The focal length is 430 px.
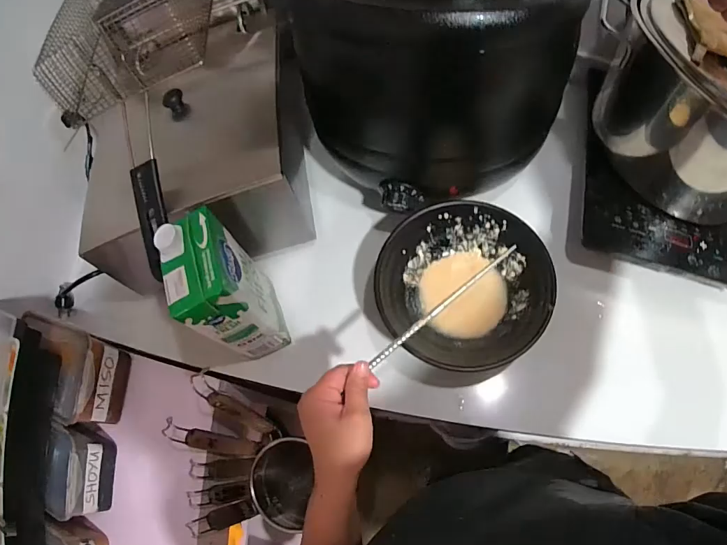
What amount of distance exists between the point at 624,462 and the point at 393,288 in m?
1.143

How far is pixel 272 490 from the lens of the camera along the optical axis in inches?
22.68

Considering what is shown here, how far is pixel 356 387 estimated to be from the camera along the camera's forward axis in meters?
0.361

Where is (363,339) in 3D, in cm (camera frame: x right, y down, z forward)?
(-0.1, 7.9, 50.7)

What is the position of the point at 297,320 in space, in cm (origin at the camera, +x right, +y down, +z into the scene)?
(-8.3, 5.7, 52.9)

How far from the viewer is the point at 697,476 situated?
0.988 m

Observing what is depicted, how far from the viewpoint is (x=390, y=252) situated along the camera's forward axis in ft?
1.526

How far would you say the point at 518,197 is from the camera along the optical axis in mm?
547

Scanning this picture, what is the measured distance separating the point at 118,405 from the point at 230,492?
0.212m

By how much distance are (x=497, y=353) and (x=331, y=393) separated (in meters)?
0.185

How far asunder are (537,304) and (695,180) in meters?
0.292

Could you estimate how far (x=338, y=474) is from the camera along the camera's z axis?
335mm

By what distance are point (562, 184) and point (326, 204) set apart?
0.326m

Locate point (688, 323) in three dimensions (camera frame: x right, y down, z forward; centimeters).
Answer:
(43.5, 6.0, 45.3)

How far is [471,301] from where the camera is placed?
481 mm

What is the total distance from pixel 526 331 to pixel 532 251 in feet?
0.317

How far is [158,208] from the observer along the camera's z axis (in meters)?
0.411

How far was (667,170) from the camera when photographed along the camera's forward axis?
456 mm
